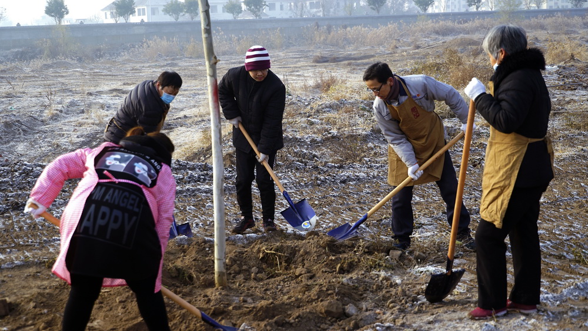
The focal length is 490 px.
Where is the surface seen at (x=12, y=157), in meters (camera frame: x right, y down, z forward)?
(-4.67, -0.13, 8.13)

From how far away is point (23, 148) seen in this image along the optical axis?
8.69 meters

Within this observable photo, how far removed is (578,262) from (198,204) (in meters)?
3.95

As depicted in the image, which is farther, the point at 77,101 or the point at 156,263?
the point at 77,101

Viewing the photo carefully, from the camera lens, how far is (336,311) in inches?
126

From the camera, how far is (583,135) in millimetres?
8703

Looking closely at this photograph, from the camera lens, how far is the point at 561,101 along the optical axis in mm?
10906

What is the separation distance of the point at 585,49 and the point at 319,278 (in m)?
20.5

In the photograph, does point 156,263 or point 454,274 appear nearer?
point 156,263

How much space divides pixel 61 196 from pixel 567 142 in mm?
7785

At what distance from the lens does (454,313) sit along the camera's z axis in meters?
3.09

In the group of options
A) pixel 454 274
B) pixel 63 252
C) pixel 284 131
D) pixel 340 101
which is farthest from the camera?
pixel 340 101

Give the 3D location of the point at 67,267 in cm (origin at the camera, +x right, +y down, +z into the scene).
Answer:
(-103, 46, 224)

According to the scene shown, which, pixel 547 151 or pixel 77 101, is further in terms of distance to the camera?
pixel 77 101

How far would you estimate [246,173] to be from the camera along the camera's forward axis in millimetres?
4742

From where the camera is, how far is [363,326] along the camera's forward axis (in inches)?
121

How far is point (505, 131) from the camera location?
263 centimetres

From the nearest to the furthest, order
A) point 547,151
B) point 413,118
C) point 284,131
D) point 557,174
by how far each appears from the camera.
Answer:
point 547,151, point 413,118, point 557,174, point 284,131

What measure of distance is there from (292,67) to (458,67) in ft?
35.3

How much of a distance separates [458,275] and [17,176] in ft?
17.5

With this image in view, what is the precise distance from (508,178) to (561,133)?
7024mm

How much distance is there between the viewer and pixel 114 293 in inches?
134

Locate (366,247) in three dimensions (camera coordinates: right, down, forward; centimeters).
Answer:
(62, 70, 425)
